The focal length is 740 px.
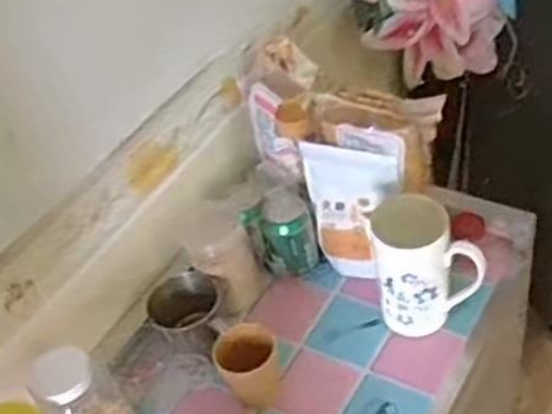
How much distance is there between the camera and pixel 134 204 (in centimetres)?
94.4

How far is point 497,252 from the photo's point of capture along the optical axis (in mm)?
1003

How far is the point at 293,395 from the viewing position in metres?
1.176

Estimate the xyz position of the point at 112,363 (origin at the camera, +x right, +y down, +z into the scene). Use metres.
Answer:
(-0.190, 0.188, 0.889)

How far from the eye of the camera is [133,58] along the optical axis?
952 mm

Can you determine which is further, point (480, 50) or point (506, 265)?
point (480, 50)

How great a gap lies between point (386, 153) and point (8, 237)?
439 millimetres

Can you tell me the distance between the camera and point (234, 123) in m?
1.042

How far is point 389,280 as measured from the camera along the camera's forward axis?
0.875 metres

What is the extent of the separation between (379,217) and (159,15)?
0.379 meters

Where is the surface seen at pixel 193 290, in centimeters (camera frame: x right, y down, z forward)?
(-10.1, 11.0, 95.8)

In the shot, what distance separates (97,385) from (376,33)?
669mm

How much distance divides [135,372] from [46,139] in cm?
28.6

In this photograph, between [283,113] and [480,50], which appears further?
[480,50]

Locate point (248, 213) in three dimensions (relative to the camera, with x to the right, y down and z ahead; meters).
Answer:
(-0.032, 0.011, 0.998)

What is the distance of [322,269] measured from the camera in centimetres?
104.4

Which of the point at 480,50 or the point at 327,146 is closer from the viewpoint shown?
the point at 327,146

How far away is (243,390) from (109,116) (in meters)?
0.362

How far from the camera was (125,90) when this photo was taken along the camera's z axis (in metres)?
0.942

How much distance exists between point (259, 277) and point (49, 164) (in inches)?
12.18

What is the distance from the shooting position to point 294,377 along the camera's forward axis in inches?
46.65
